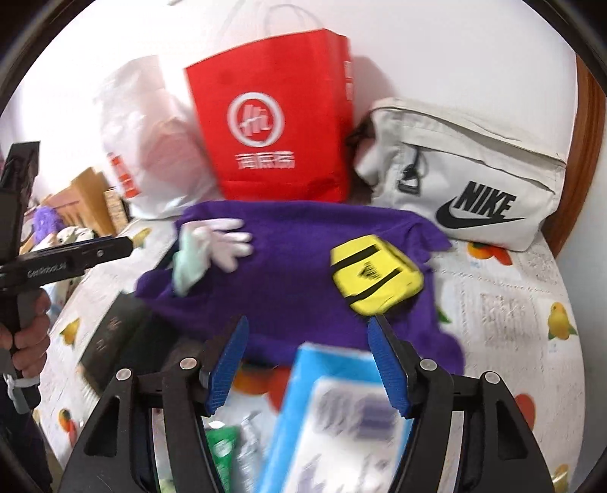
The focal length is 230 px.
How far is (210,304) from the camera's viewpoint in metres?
0.255

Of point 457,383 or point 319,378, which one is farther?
point 319,378

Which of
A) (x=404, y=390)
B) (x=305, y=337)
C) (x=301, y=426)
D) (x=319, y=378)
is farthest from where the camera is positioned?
(x=305, y=337)

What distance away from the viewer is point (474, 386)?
6.1 cm

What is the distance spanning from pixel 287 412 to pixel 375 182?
12.34 inches

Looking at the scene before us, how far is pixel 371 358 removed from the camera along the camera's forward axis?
0.481 feet

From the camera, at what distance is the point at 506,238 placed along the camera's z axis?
0.821 ft

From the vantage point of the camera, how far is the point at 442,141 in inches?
8.88

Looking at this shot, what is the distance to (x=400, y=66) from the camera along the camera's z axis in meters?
0.261

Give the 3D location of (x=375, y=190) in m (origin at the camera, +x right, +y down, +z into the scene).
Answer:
(0.103, -0.103, 0.339)

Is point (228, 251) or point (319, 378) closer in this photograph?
point (319, 378)

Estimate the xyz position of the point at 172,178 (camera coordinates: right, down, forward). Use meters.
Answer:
(-0.241, -0.139, 0.343)

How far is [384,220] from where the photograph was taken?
0.981ft

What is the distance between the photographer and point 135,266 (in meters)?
0.330

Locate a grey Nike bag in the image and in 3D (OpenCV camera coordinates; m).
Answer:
[467, 178], at (0.199, -0.099, 0.231)

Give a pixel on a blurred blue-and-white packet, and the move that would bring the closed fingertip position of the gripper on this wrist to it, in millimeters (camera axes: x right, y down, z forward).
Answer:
(333, 417), offset (15, 64, -8)

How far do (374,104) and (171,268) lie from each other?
358mm

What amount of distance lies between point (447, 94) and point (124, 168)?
57.3cm

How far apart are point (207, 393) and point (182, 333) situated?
0.199m
